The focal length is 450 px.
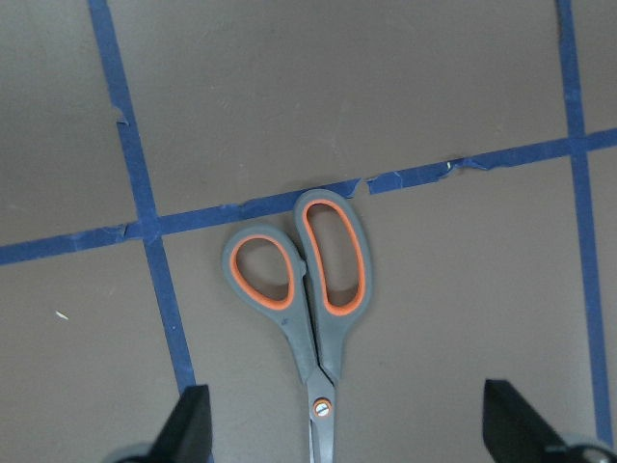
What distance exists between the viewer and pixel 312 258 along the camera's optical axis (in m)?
0.240

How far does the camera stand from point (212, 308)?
246mm

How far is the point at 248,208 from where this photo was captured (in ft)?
0.788

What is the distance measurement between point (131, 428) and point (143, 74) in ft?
0.632

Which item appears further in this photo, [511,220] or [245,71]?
[511,220]

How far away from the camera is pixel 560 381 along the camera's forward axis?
26.9cm

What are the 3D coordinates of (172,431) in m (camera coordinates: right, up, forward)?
(-0.036, -0.052, 0.117)

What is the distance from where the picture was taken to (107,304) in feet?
0.789

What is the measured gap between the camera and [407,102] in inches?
9.44

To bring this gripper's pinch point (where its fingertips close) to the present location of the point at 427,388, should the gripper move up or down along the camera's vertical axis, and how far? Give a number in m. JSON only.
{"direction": "down", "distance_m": 0.033}

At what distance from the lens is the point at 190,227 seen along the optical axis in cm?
23.9

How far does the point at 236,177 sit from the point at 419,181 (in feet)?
0.327

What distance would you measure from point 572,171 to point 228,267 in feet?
0.656

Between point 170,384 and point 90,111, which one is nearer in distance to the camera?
point 90,111

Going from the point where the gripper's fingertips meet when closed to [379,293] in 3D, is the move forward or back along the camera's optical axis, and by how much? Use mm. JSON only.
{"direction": "forward", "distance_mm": 92}

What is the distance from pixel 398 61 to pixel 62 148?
0.592 feet

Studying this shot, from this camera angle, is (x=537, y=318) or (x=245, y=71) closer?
(x=245, y=71)

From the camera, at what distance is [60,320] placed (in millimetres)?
240

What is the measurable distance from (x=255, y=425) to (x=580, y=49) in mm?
278

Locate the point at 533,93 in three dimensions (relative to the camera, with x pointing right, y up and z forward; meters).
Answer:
(0.123, 0.077, 0.245)

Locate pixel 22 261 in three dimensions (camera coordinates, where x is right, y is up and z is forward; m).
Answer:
(-0.151, -0.015, 0.234)

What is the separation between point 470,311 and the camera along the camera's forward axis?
0.848 ft

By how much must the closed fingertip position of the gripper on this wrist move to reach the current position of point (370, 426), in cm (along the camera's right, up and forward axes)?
(2.4, -5.6, 10.2)

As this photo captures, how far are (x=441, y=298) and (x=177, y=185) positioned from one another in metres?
0.159

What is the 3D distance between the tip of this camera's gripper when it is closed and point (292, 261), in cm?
9.2
